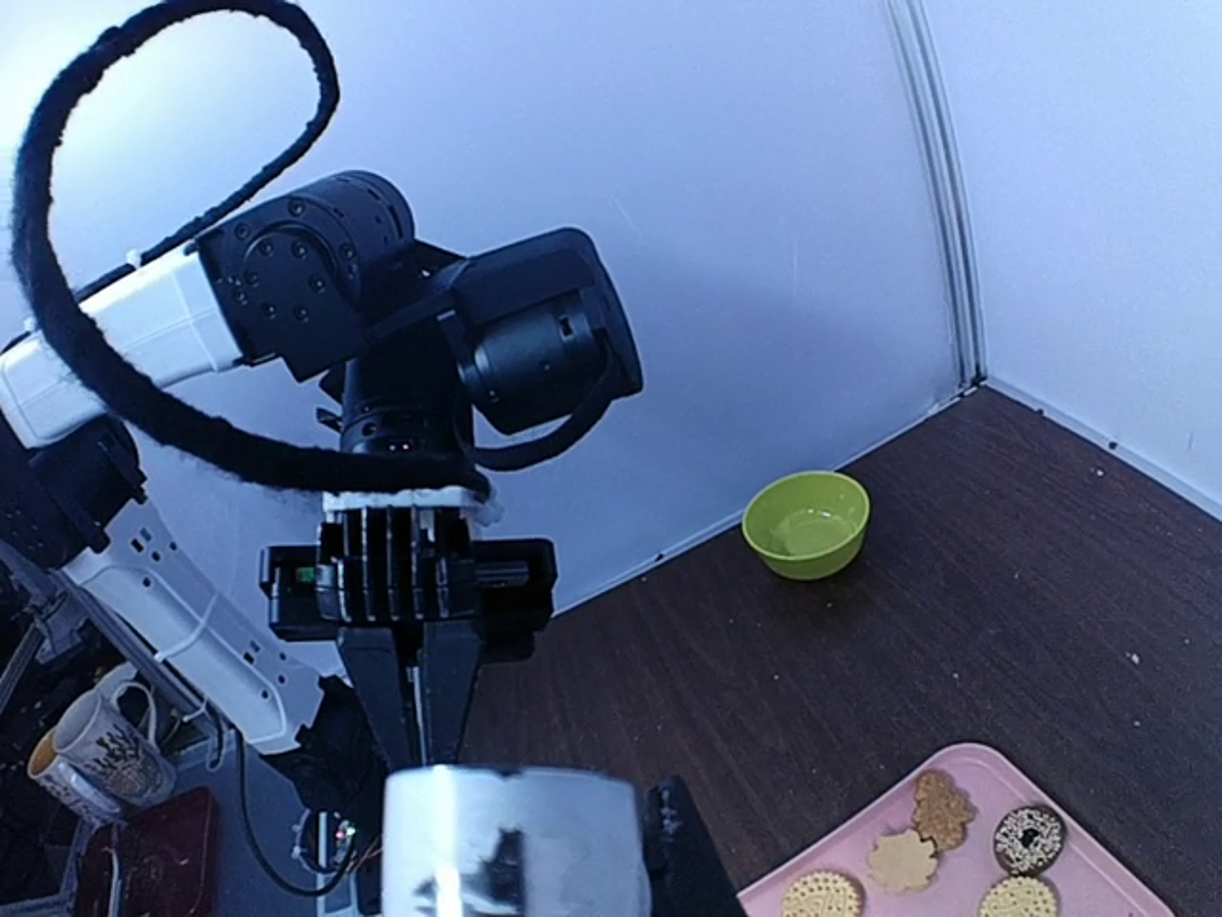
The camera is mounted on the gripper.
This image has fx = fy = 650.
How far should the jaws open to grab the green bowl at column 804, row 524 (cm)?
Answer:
11.0 centimeters wide.
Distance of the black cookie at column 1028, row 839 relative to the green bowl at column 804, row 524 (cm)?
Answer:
Roughly 35.3 centimeters in a straight line.
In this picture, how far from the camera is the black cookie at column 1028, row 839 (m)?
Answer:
It's roughly 0.282 meters from the lens.
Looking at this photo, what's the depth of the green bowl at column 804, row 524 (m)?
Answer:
Looks like 0.589 meters.
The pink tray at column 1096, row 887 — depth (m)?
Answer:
Roughly 0.246 meters.
